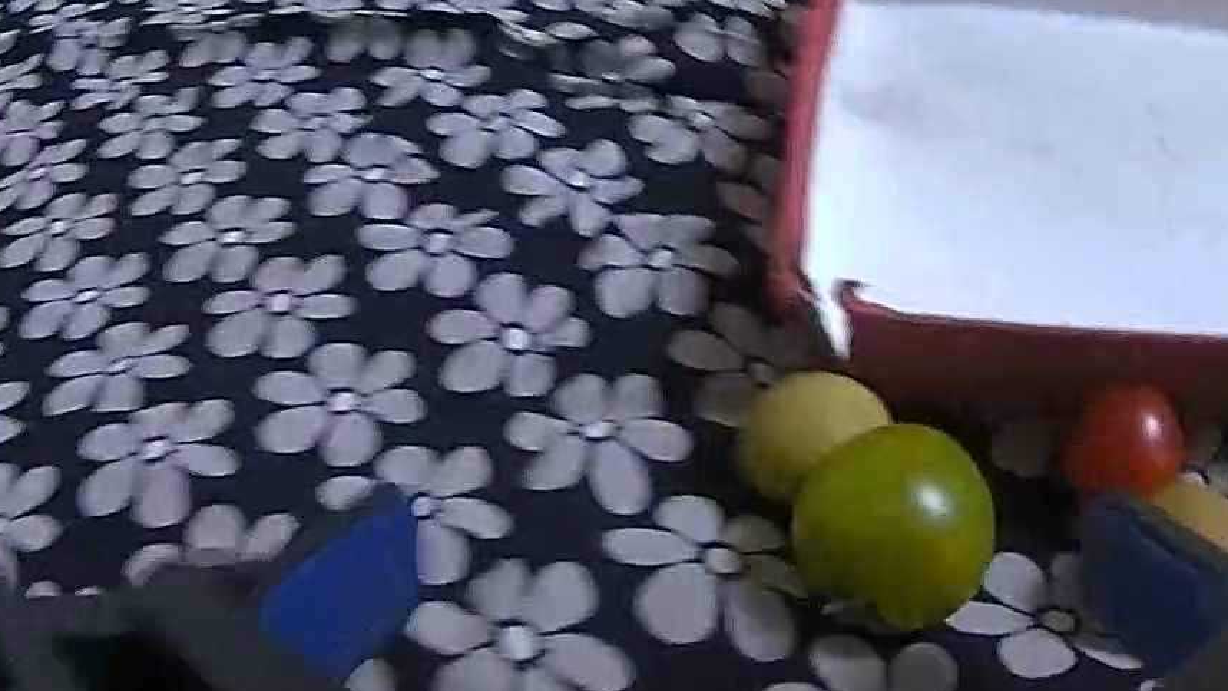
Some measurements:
Of the green fruit seen at (893,523) and the flowered bed cover, the one farther from the camera is the flowered bed cover.
To fit around the green fruit seen at (893,523), the fingers should spread 3 centimetres.
The direct distance between the green fruit seen at (893,523) and the flowered bed cover seen at (351,148) works out to 20 centimetres.
